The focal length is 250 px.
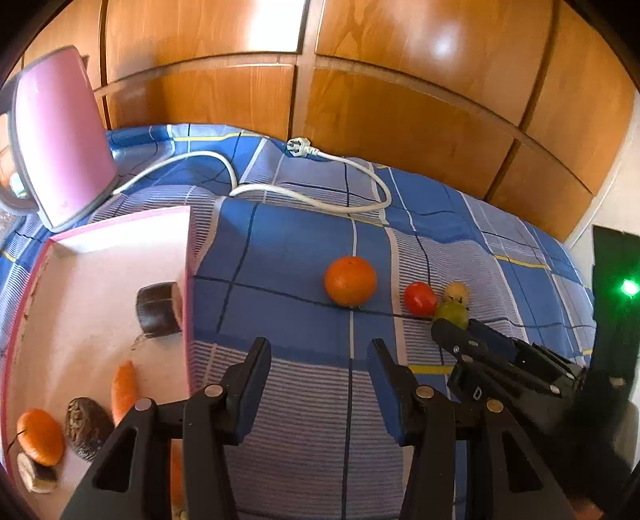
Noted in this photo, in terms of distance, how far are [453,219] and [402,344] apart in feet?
0.65

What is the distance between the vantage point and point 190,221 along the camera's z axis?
0.18 m

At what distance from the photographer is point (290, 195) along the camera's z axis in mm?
221

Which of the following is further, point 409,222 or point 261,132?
point 261,132

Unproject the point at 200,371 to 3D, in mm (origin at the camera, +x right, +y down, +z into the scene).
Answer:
(-74, 59, 136)

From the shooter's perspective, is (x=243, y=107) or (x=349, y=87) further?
(x=243, y=107)

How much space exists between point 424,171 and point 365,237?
0.802 ft

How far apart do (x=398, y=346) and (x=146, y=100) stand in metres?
0.51

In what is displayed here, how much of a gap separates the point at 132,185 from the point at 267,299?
25.9cm

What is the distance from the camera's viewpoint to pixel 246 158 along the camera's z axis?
11.64 inches

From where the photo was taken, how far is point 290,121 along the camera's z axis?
0.32m

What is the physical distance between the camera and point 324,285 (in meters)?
0.19

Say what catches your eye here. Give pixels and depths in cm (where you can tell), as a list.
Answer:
- pink electric kettle [60, 136]
- carrot [124, 390]: 10.0 cm
- pink-edged box [188, 280]: 14.9 cm
- green light [628, 288]
- orange [350, 286]: 17.2 cm

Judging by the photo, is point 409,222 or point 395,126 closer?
point 409,222

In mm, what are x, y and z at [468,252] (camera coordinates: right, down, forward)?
(176, -30, 247)

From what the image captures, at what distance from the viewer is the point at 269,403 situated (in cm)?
13.3

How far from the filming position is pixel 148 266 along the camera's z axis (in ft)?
0.56

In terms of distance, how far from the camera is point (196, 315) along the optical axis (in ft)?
0.52
